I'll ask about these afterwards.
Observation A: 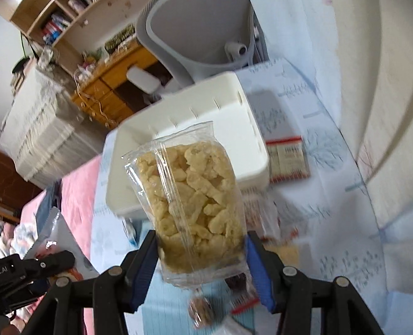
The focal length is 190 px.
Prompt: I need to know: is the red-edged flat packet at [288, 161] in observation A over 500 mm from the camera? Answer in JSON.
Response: {"answer": false}

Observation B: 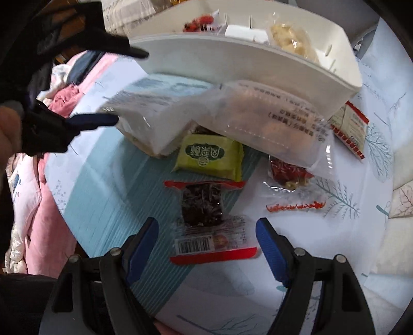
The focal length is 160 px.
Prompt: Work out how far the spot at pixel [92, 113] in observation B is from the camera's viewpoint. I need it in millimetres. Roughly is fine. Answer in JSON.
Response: {"answer_mm": 121}

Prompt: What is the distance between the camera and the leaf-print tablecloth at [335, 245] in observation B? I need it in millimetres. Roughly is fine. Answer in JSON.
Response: {"answer_mm": 120}

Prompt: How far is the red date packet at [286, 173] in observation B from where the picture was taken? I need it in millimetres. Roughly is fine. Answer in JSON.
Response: {"answer_mm": 127}

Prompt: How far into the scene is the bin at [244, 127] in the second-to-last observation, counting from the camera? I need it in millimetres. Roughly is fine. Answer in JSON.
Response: {"answer_mm": 390}

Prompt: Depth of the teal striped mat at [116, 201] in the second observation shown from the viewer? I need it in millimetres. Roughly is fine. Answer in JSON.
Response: {"answer_mm": 176}

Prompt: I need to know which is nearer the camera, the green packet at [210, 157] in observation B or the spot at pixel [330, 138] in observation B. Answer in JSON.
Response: {"answer": "spot at pixel [330, 138] in observation B"}

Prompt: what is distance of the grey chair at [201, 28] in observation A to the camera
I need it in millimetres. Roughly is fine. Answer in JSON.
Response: {"answer_mm": 470}

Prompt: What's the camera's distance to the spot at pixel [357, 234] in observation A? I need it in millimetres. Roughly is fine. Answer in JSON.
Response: {"answer_mm": 214}

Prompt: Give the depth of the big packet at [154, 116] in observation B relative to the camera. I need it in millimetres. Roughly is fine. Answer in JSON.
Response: {"answer_mm": 119}

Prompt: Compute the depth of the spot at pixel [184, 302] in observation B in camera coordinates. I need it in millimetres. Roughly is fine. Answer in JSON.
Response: {"answer_mm": 134}

